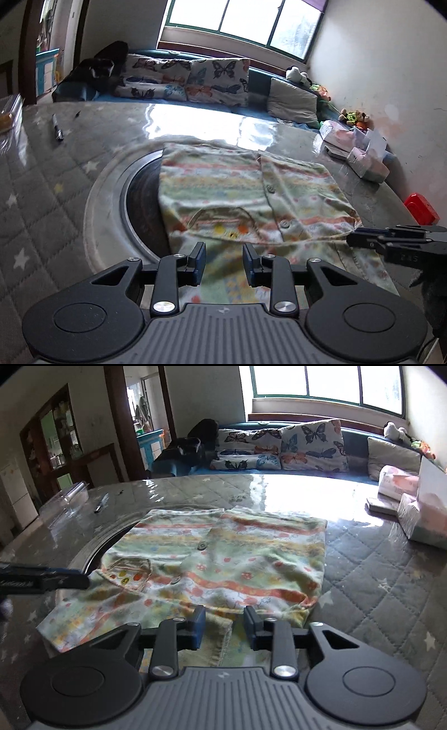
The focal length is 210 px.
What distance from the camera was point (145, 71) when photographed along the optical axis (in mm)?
1421

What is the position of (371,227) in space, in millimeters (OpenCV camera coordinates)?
(280, 58, 321)

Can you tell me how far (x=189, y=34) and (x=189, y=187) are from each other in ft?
8.34

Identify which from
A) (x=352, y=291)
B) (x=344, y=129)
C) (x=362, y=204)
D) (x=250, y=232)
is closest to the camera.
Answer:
(x=352, y=291)

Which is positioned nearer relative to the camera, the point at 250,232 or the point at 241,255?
the point at 241,255

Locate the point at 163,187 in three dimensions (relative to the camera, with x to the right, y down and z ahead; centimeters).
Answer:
(-7.8, -1.2, 25.7)

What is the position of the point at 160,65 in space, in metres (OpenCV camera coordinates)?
(-0.545, -1.106, 1.438)

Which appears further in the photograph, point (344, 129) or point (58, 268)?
point (344, 129)

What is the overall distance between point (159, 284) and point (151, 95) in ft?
5.41

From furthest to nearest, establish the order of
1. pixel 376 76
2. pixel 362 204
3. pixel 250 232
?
pixel 376 76 > pixel 362 204 > pixel 250 232

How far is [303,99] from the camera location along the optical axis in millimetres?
1914

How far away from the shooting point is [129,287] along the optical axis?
2.69 inches

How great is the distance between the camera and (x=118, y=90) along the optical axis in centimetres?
131.3

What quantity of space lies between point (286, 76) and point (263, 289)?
8.007ft

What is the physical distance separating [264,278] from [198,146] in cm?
30.5

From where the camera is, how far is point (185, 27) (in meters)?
1.91

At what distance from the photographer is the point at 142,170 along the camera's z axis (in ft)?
0.90

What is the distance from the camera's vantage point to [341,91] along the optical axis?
2006 mm

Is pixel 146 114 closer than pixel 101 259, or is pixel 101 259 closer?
pixel 101 259

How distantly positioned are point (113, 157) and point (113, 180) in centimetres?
5.5

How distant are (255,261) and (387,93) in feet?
7.65

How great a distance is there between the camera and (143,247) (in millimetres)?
193

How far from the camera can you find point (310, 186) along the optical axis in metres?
0.35
